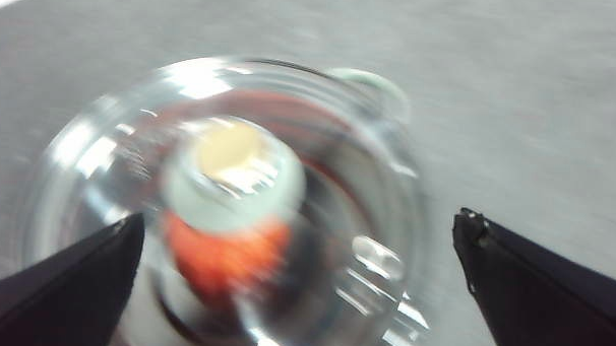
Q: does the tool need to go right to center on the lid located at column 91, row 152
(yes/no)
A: no
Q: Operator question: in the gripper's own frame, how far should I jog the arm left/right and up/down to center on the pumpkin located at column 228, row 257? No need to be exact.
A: Shift 5 centimetres left and 10 centimetres down.
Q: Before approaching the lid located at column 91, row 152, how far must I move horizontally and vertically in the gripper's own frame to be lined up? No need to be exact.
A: The gripper should go 14 centimetres left and 5 centimetres down.
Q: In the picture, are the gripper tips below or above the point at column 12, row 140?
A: In the picture, the gripper tips are below the point at column 12, row 140.
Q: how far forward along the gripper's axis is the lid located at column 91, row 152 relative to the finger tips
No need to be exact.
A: Still 16 centimetres.
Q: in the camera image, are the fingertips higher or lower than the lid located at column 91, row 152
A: The fingertips are lower in the camera image.
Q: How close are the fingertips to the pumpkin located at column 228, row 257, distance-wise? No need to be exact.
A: The gap is 17 centimetres.
